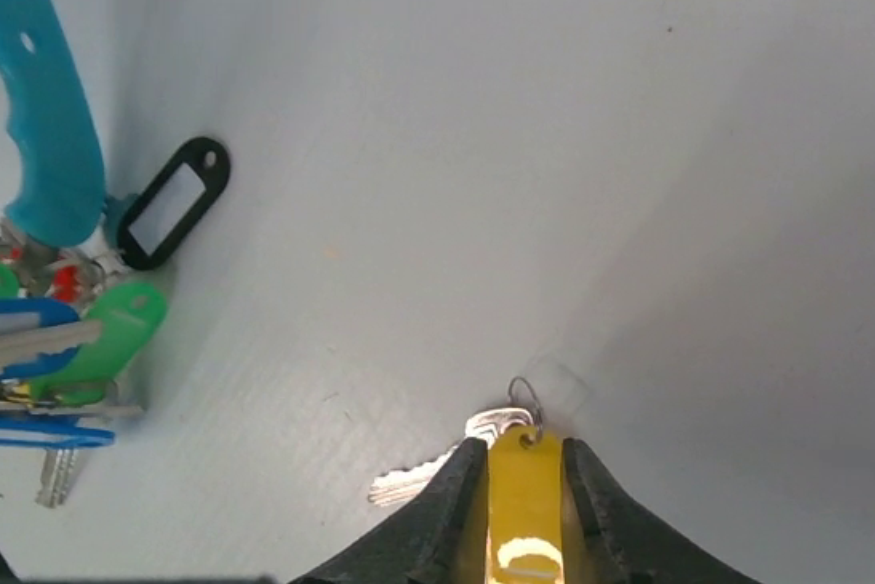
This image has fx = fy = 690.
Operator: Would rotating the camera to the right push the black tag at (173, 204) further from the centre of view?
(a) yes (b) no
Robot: a
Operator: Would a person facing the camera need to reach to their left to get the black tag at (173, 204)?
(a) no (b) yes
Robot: a
